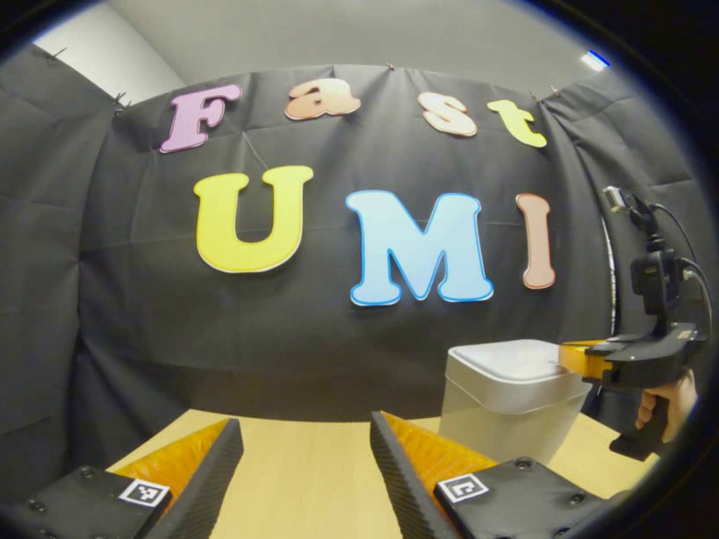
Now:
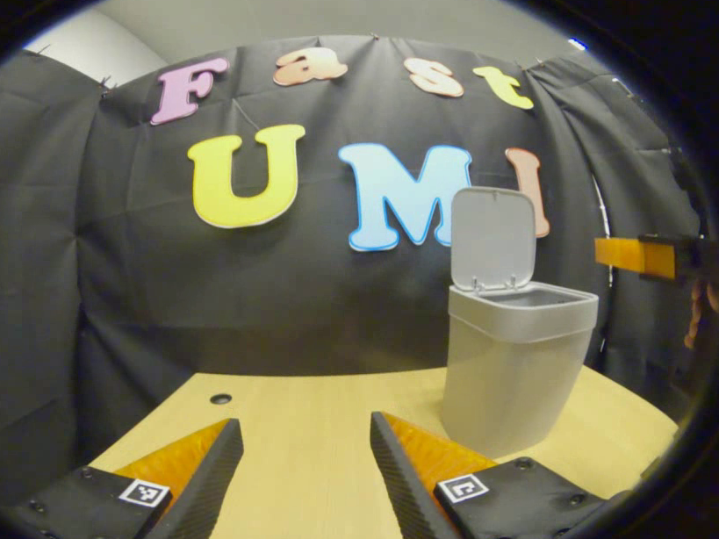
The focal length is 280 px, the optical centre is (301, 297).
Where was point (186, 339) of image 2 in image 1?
[182, 377]
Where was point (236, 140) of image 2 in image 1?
[243, 178]
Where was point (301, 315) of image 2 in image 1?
[298, 364]
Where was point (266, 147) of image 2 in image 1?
[273, 188]
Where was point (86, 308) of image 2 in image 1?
[84, 334]
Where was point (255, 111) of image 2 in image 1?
[264, 147]
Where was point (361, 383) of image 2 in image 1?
[353, 433]
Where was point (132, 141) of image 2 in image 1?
[140, 168]
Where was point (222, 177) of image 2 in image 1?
[227, 218]
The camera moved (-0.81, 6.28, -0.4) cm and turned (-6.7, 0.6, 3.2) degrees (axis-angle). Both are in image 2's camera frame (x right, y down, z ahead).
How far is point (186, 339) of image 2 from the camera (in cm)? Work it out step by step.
In image 1: (182, 377)
Lens distortion: too large to triangulate
Depth ~ 82.3 cm
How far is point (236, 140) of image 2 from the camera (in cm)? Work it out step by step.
In image 1: (243, 178)
Lens distortion: too large to triangulate
Depth ~ 70.8 cm
